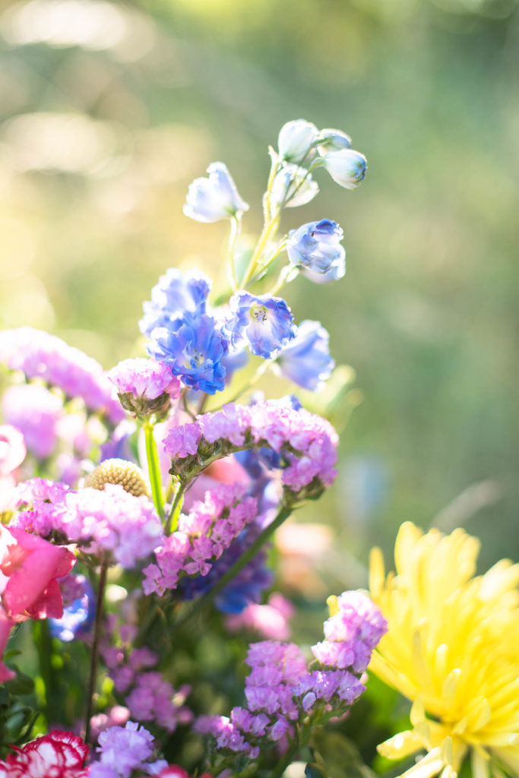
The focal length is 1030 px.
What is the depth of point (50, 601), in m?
0.382
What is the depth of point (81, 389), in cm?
46.4
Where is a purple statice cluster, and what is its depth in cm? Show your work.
Position in the image: (300, 681)
Endpoints: (218, 748), (381, 615)
Size in pixels = sqrt((381 - 218)^2 + (748 - 615)^2) = 210 px
True size: about 8.2 cm
Distance = focal length * true size / size in pixels = 1030 * 8.2 / 210 = 40.2 cm
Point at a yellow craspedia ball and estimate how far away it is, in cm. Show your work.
Position in the image: (118, 477)
Endpoints: (89, 473), (145, 482)
Size in pixels = sqrt((145 - 89)^2 + (482 - 473)^2) = 57 px
True size: about 2.3 cm
Distance = focal length * true size / size in pixels = 1030 * 2.3 / 57 = 41.6 cm
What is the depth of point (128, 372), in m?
0.391
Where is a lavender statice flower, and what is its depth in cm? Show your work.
Position in the image: (259, 435)
Endpoints: (167, 435), (335, 448)
Size in pixels = sqrt((335 - 167)^2 + (448 - 435)^2) = 169 px
True size: about 6.5 cm
Distance = focal length * true size / size in pixels = 1030 * 6.5 / 169 = 39.6 cm
